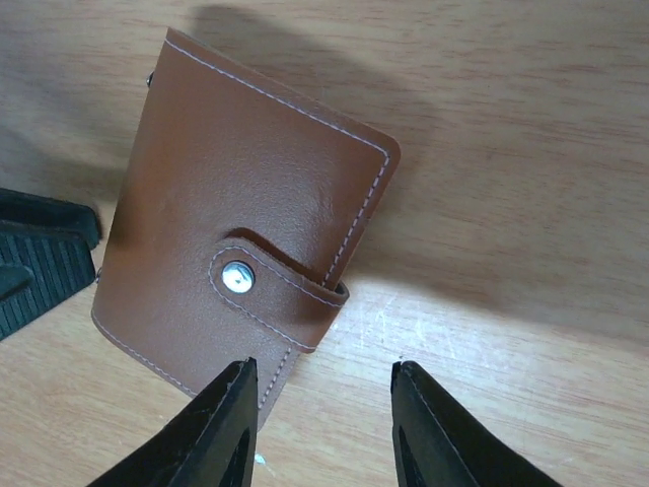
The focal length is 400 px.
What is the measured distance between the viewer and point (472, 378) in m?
0.12

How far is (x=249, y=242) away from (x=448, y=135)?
2.40 inches

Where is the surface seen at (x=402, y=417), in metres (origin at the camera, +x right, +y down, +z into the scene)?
(0.018, 0.038, 0.086)

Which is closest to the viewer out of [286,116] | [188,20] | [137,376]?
[286,116]

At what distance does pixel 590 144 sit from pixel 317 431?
12.5 centimetres

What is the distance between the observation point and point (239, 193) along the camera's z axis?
0.11m

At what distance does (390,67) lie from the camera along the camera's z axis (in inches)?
4.18

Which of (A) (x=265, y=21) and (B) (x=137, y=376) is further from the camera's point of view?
(B) (x=137, y=376)

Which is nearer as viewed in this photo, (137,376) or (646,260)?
(646,260)

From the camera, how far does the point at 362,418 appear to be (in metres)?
0.14

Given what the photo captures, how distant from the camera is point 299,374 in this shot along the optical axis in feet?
0.46

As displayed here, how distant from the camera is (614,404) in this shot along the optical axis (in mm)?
110

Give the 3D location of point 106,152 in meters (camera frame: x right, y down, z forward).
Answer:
(-0.077, -0.032, 0.142)

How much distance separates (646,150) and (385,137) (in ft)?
0.20

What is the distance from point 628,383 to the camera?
108 mm

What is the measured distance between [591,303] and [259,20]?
0.12m

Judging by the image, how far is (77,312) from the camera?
168 mm

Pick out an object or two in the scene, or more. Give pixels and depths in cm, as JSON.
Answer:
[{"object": "card holder", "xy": [239, 223], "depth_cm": 11.0}]
